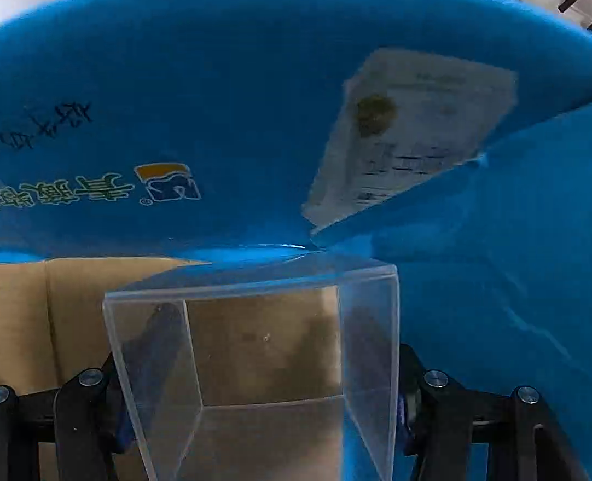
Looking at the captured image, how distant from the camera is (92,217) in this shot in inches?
4.08

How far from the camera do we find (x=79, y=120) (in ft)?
0.20

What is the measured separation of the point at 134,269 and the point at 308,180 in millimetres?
94

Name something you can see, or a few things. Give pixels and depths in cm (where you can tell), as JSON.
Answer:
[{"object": "open blue-printed cardboard carton", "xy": [210, 98], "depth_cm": 6.1}, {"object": "clear square acrylic box", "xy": [260, 377]}]

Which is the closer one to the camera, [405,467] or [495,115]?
[495,115]

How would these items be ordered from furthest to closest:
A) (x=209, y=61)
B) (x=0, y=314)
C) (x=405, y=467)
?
(x=0, y=314), (x=405, y=467), (x=209, y=61)

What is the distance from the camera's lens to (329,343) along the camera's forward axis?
0.458ft

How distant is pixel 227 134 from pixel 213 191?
1.01 inches

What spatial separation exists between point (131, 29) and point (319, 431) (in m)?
0.15

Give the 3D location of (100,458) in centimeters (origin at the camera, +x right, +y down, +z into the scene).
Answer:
(-3.6, 4.3, 4.7)

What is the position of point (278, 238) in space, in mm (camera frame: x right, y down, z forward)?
(-6, -1, 127)

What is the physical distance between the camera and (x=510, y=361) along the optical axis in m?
0.08

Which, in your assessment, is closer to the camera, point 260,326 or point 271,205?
point 271,205

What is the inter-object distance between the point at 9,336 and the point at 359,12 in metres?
0.21

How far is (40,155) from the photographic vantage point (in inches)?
2.74

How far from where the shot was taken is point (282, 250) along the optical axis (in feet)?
0.44

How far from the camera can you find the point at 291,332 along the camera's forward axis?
0.453 feet

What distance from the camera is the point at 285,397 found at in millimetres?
138
